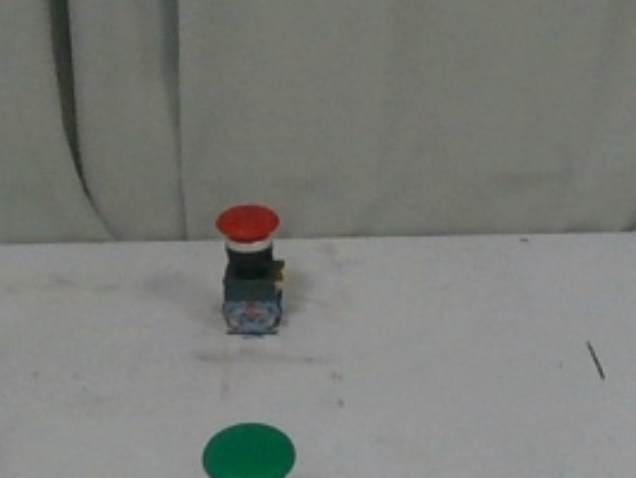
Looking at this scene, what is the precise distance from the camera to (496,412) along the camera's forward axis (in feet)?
1.748

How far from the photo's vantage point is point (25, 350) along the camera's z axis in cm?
59.5

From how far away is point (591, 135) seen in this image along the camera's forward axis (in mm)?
668

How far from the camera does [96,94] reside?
64.1cm

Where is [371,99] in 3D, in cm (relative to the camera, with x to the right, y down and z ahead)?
(3.6, -9.3, 64.9)

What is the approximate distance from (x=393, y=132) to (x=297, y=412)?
223mm

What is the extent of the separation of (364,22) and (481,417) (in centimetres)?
26.2

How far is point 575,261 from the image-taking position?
67.9cm

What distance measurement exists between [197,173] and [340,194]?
4.10 inches

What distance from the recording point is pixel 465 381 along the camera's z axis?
1.831ft

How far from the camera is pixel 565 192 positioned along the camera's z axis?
695 millimetres

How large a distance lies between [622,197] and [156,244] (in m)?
0.344

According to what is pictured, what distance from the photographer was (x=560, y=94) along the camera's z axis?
2.130 ft

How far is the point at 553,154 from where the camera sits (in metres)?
0.676

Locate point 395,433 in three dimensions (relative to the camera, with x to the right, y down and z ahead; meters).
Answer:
(0.042, 0.107, 0.517)

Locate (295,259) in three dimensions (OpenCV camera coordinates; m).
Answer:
(-0.016, 0.015, 0.688)

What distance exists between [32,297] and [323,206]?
0.708ft
